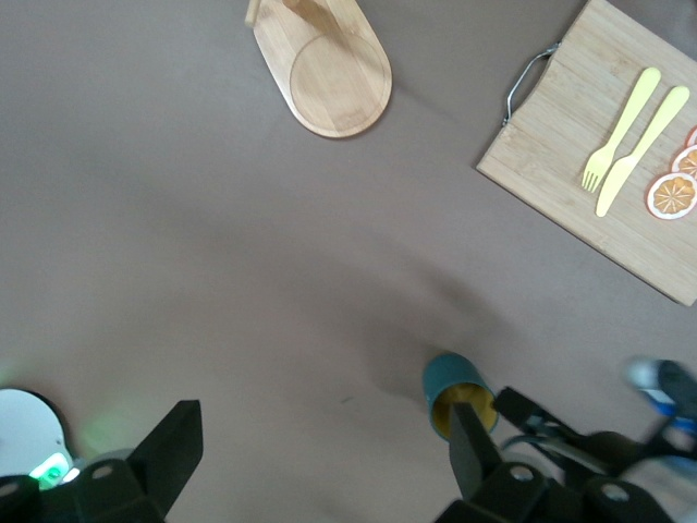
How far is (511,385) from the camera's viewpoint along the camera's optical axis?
0.582 m

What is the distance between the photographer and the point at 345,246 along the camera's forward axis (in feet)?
1.860

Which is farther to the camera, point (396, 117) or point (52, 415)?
point (52, 415)

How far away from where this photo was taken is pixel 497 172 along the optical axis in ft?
1.735

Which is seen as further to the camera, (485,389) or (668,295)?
(668,295)

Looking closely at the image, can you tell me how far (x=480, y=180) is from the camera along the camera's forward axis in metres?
0.547

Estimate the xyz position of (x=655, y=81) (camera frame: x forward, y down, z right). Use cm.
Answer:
(49.9, -22.0, 36.1)

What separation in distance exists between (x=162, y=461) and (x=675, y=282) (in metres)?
0.631

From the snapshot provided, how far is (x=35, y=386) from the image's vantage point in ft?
2.031

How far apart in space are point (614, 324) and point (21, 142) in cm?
84.0

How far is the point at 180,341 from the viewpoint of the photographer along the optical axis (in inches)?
23.51

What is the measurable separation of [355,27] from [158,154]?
0.304m

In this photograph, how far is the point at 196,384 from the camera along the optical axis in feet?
1.985

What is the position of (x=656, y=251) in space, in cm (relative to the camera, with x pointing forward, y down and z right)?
(53.2, -1.9, 38.7)

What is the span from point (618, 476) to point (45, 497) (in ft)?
1.003

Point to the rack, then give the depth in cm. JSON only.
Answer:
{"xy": [327, 70], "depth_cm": 52.9}

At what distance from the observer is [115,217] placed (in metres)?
0.577

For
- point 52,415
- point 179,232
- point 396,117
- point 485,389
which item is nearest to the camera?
point 485,389
